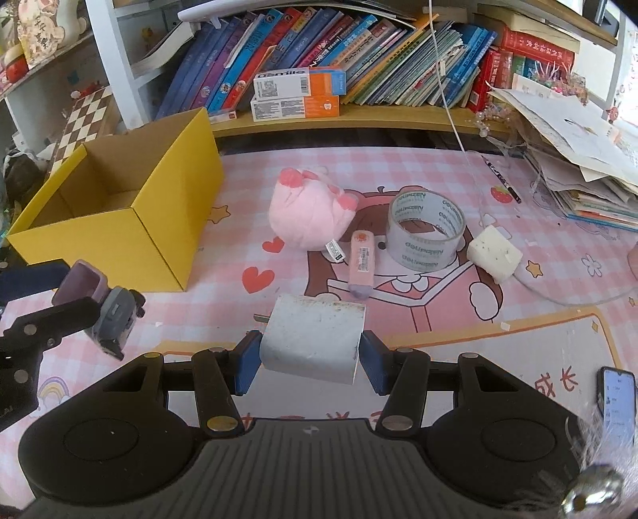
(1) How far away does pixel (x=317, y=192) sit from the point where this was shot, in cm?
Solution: 27.3 centimeters
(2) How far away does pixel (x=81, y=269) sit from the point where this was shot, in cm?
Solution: 14.6 centimeters
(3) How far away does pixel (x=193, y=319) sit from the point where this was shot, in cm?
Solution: 27.6 centimeters
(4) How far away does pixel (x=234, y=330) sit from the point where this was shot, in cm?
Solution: 26.6 centimeters
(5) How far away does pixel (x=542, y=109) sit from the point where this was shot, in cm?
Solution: 29.9 centimeters
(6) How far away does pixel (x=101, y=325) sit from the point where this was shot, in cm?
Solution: 13.8 centimeters
